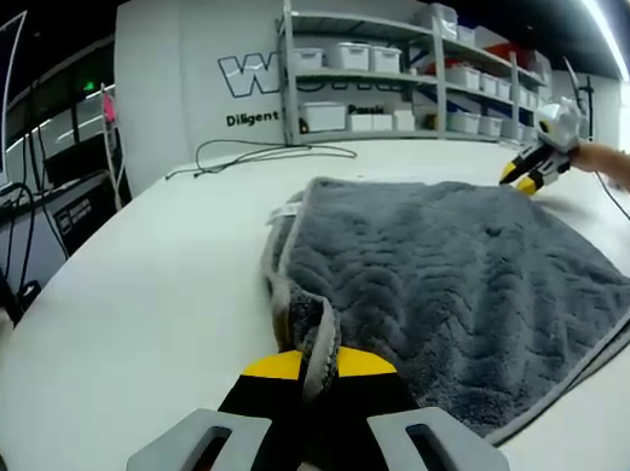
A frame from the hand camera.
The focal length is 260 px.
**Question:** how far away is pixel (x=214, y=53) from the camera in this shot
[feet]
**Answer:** 6.4 ft.

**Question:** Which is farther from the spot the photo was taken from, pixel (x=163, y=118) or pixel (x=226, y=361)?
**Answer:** Pixel (x=163, y=118).

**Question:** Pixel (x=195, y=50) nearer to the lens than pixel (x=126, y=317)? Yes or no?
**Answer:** No.

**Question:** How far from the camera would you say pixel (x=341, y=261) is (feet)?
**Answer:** 0.5 ft.

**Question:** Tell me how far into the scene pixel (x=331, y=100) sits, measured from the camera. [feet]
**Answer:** 8.1 ft.

